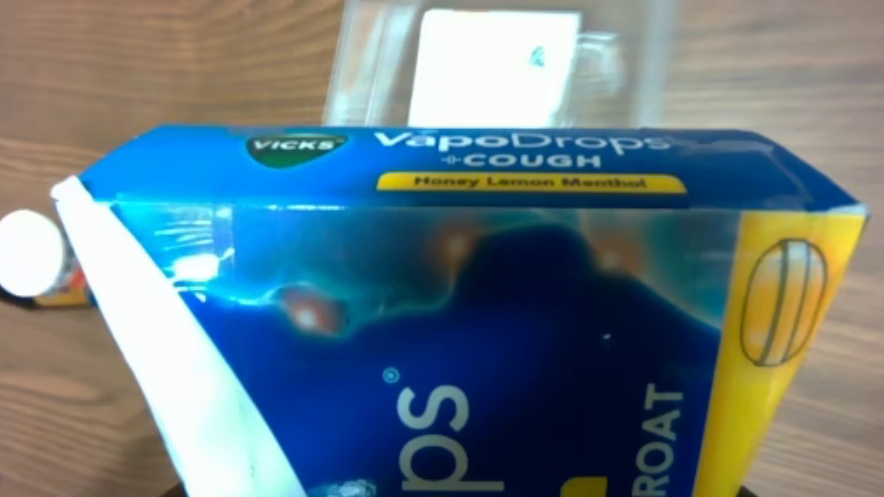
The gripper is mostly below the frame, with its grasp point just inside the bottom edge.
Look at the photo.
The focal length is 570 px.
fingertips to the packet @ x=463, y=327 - 2.0 inches
